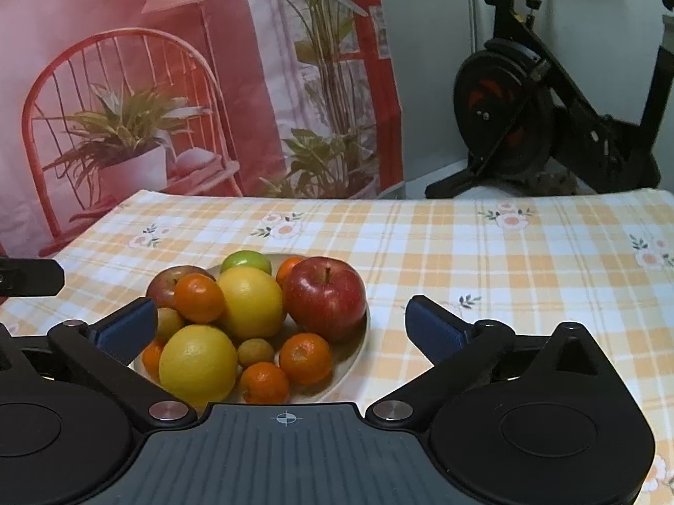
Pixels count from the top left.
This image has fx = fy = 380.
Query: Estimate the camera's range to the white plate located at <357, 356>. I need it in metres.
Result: 0.241 metres
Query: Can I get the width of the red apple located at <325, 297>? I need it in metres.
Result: 0.066 metres
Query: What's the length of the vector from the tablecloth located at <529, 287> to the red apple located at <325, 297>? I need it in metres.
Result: 0.186 metres
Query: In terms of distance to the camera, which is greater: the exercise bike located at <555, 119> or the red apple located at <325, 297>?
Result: the exercise bike
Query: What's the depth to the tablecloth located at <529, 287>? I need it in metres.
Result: 0.276 metres
